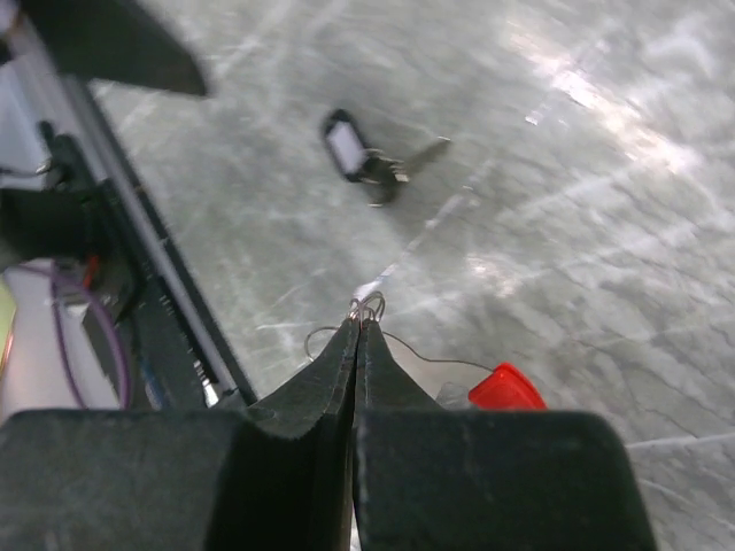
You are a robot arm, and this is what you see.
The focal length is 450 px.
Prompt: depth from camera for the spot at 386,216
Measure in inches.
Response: ~9.4 in

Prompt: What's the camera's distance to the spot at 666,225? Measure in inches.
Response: ~6.7 in

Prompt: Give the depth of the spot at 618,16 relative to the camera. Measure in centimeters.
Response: ~17.6 cm

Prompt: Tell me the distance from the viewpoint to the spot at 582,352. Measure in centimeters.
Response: ~18.7 cm

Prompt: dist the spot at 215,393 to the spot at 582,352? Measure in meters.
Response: ~0.254 m

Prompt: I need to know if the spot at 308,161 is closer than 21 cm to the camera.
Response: No

